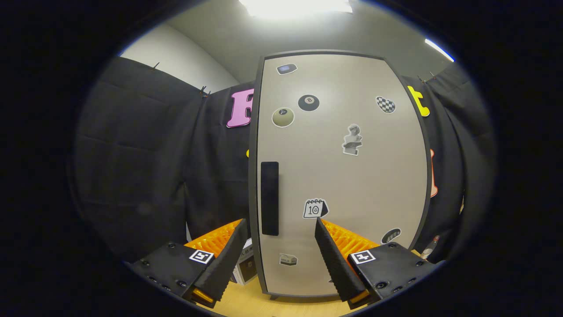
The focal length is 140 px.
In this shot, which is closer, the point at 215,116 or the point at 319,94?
the point at 319,94

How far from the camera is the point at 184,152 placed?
0.929 metres

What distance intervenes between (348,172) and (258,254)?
26.7 centimetres

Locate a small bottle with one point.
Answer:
(429, 248)

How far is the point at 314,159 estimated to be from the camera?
0.248 metres

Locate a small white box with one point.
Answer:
(246, 264)

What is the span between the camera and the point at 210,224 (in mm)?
806

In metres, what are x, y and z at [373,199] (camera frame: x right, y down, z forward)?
(0.156, 0.072, 0.215)

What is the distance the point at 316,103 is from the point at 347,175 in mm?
167

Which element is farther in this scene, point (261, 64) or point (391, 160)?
point (261, 64)

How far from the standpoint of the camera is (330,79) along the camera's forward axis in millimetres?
255

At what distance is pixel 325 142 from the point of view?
0.246 m

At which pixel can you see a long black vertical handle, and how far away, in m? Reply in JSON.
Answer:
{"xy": [269, 198], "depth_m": 0.246}

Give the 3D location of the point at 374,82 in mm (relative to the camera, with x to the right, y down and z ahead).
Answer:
(202, -213, 229)

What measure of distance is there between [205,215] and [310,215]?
35.12 inches

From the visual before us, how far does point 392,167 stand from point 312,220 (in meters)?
0.185

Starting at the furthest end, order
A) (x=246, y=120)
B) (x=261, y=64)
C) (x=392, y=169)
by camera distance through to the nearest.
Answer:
1. (x=246, y=120)
2. (x=261, y=64)
3. (x=392, y=169)

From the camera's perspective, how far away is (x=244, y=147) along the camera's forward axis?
2.595 ft

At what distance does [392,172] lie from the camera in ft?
0.690

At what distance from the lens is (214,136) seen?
87.4 centimetres
